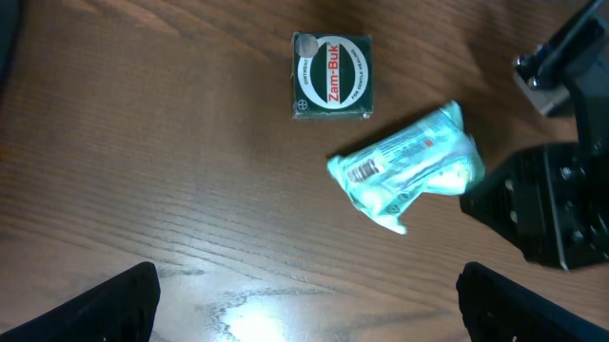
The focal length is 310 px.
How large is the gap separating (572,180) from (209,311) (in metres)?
0.264

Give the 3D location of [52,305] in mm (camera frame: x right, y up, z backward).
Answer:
(-198, -104, -238)

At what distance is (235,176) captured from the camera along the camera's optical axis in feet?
0.835

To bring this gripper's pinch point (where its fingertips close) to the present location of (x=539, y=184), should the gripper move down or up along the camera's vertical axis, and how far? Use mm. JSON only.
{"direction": "up", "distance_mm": 27}

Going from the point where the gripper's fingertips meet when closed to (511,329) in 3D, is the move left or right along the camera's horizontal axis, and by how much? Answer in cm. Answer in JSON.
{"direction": "right", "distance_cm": 4.7}

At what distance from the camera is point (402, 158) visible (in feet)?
0.801

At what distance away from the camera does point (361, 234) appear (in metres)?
0.271

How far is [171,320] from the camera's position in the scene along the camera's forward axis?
0.251m

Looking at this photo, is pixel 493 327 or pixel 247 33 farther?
pixel 247 33

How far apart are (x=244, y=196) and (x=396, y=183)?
0.403ft

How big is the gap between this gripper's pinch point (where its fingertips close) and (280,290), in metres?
0.182

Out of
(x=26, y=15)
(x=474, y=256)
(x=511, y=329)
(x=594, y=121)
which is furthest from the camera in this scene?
(x=474, y=256)

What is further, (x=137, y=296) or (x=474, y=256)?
(x=474, y=256)

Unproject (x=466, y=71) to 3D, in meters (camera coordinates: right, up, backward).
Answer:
(0.145, 0.092, -0.280)

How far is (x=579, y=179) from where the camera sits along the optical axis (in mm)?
161

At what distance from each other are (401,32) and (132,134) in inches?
9.48

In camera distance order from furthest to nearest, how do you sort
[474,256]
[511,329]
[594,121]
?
[474,256], [594,121], [511,329]

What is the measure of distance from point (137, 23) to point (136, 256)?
0.185 metres

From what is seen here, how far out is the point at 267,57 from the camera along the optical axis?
0.255 meters

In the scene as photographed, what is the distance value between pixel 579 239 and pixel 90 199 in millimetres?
321

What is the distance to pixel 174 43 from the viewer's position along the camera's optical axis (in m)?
0.245

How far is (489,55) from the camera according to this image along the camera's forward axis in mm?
283

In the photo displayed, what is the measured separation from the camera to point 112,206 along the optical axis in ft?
0.794

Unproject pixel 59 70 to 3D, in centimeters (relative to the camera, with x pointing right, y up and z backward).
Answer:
(-19.0, 7.7, -23.4)

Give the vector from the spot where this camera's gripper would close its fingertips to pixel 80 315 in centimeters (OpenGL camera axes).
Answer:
(-4.8, 0.2, 2.9)

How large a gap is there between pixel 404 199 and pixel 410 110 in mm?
86
